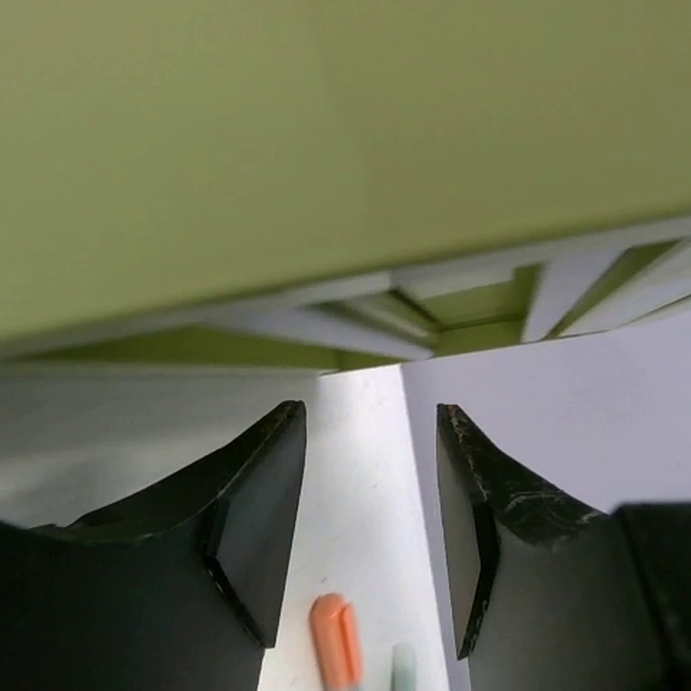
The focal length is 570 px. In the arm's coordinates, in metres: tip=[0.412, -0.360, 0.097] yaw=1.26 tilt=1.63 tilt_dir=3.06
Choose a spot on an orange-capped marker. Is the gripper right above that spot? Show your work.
Orange-capped marker: at (334, 629)
Spot straight below the gripper: (107, 460)
Offset right in the picture ≈ 0.172 m
Offset up in the picture ≈ 0.033 m (measured parallel to the ground, though from here the point appears below the landing spot)
Picture right, in the arm's axes = (cos(yaw), sin(yaw)) = (cos(1.26), sin(1.26)) = (0.306, 0.952)
Picture up, in the arm's axes = (-sin(yaw), cos(yaw)) = (-0.952, 0.306)
Move = offset right × picture right + offset up × picture up = 0.172 × (0.306, 0.952) + 0.033 × (-0.952, 0.306) = (0.021, 0.174) m
Target = tip + move = (0.412, -0.360) + (0.021, 0.174) = (0.433, -0.186) m
Length of the move = √(0.021² + 0.174²) = 0.175 m
Lined up (within 0.02 m)? 0.175 ≥ 0.02, so no
